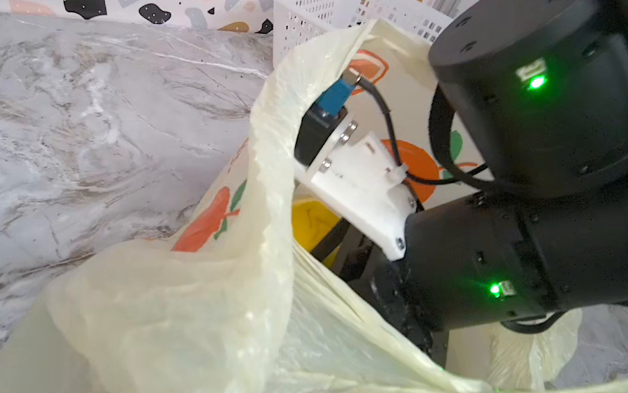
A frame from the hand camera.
Estimate the distance between the camera and pixel (218, 145).
a. 52 inches b. 30 inches c. 17 inches
c. 17 inches

need distance pixel (482, 72) to pixel (73, 24)
a. 11 inches b. 21 inches c. 41 inches
b. 21 inches

Along the viewing direction, how far away is pixel (73, 24)?
a. 14 inches b. 20 inches c. 7 inches d. 10 inches
b. 20 inches

quick check: pixel (417, 279) or pixel (501, 109) closer to cam?
a. pixel (501, 109) b. pixel (417, 279)
a. pixel (501, 109)

closer one? pixel (456, 235) / pixel (482, 72)
a. pixel (456, 235) b. pixel (482, 72)
b. pixel (482, 72)

Looking at this photo, what's the depth of pixel (602, 43)?
a. 6 inches b. 11 inches c. 3 inches d. 23 inches
a. 6 inches

